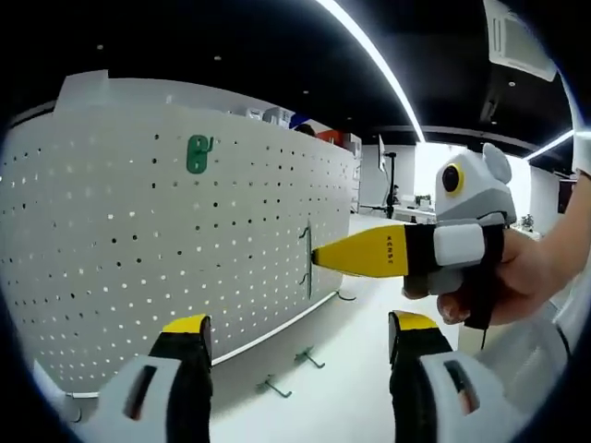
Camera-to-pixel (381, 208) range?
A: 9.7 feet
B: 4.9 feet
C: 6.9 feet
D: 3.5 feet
C
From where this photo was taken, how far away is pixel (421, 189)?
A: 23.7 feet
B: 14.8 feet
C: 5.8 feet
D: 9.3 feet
B
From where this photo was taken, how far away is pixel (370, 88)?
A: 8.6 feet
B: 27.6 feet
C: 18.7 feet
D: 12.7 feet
A
